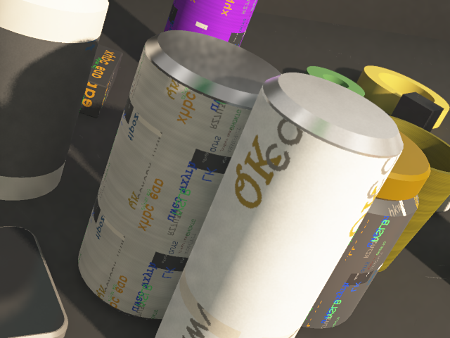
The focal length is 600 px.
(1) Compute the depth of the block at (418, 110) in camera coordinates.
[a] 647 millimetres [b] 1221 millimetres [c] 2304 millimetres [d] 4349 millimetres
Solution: [a]
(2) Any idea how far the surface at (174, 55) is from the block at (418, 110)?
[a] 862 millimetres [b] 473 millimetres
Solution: [b]
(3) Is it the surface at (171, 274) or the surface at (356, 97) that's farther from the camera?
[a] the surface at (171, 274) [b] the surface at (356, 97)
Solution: [a]
